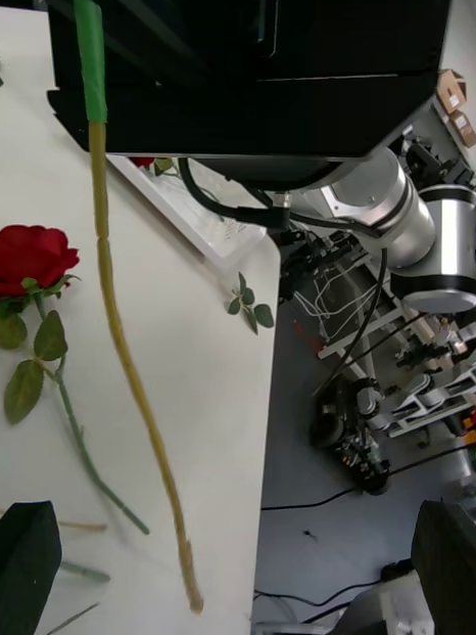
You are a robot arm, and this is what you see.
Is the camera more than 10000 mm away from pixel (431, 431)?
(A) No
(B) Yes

(A) No

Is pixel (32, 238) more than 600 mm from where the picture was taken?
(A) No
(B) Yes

(A) No

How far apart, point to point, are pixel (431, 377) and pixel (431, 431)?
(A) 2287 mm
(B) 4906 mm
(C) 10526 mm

(A) 2287 mm

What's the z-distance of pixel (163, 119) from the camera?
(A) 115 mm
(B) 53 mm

(A) 115 mm

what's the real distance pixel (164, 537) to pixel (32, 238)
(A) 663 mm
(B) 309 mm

(B) 309 mm

